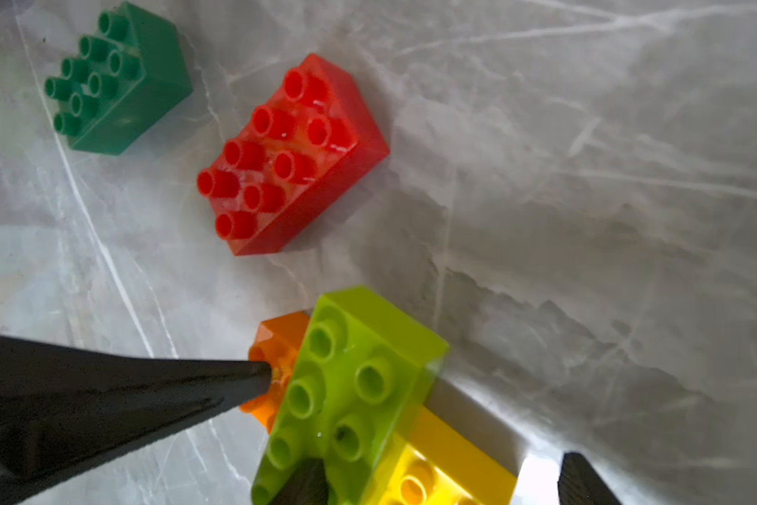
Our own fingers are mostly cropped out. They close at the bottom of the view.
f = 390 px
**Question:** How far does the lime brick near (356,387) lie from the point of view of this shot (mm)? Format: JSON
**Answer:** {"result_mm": 92}

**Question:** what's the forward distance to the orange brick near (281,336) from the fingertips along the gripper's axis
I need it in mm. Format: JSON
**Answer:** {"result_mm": 43}

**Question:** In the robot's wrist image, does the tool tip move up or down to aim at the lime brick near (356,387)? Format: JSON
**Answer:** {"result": "up"}

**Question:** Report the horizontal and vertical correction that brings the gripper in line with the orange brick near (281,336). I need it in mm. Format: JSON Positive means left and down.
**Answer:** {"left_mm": 52, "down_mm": -8}

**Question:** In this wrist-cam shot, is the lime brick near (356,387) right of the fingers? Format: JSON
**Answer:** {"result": false}

